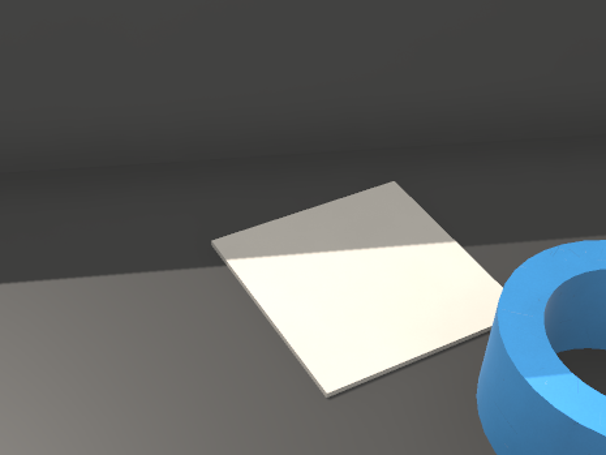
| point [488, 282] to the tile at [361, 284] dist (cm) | 6 |
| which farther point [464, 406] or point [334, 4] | point [334, 4] |
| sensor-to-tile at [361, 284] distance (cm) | 49 |
